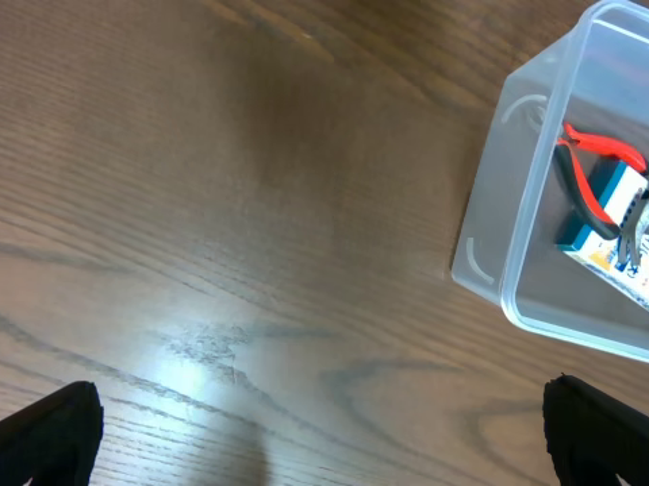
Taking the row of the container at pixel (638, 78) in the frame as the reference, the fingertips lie below it.
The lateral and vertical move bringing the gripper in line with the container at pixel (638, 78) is 8 inches right and 2 inches up.
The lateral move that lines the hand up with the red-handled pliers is 8 inches right.
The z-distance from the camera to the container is 12 inches.
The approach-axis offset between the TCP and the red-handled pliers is 10 inches.
